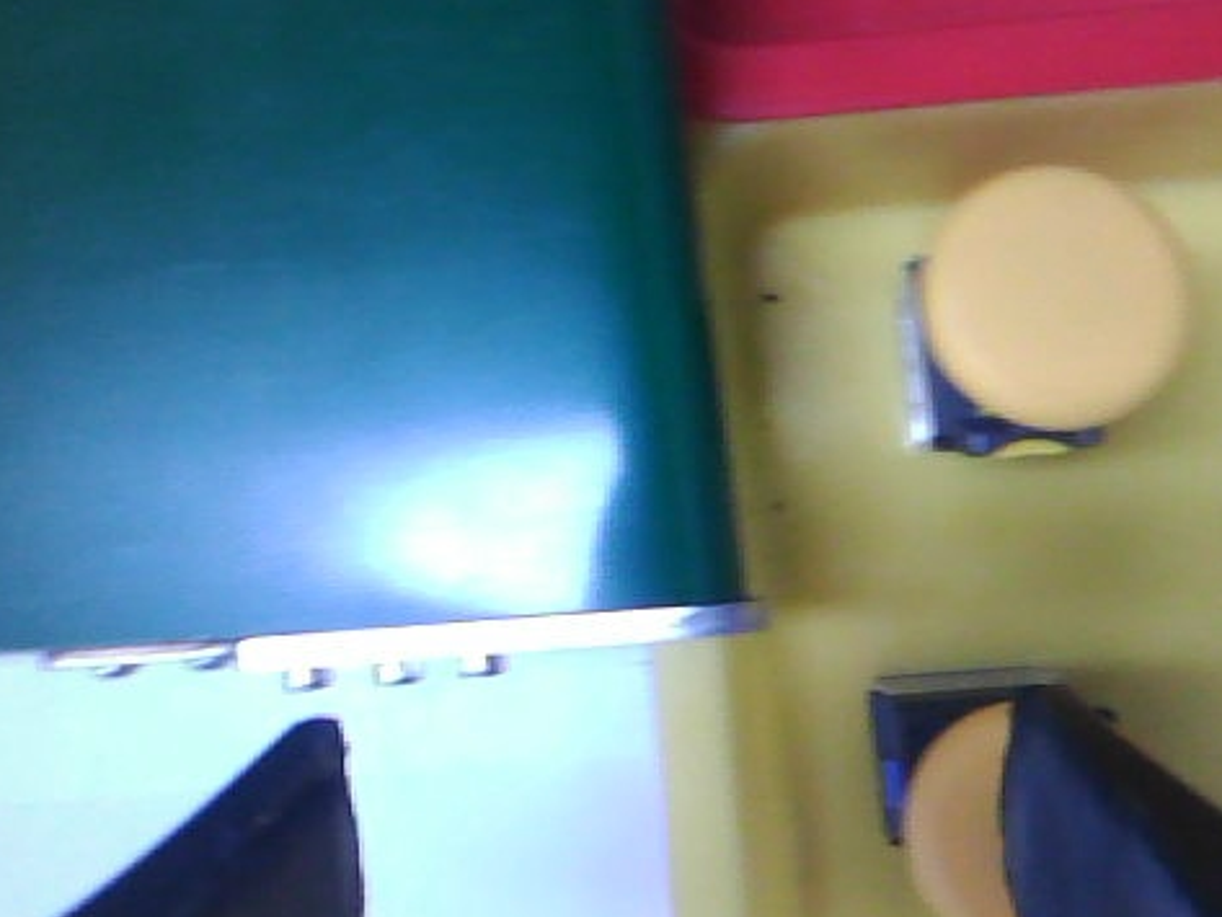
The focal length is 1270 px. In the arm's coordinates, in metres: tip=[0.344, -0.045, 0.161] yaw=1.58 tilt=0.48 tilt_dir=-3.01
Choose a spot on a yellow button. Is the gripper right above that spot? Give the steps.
Yellow button: pixel (1050, 285)
Spot straight below the gripper: (737, 704)
Gap right in the image ≈ 0.049 m
Gap up in the image ≈ 0.064 m
Image right, in the arm's axes = (cos(yaw), sin(yaw)) = (cos(1.58), sin(1.58)) = (-0.009, 1.000)
Image up, in the arm's axes = (-sin(yaw), cos(yaw)) = (-1.000, -0.009)
Move = gap right * image right + gap up * image up = 0.049 * (-0.009, 1.000) + 0.064 * (-1.000, -0.009) = (-0.064, 0.048) m
Target = tip + move = (0.344, -0.045) + (-0.064, 0.048) = (0.280, 0.003) m
Length of the move = sqrt((-0.064)^2 + 0.048^2) = 0.080 m
Lined up (within 0.02 m)? 0.080 >= 0.02, so no
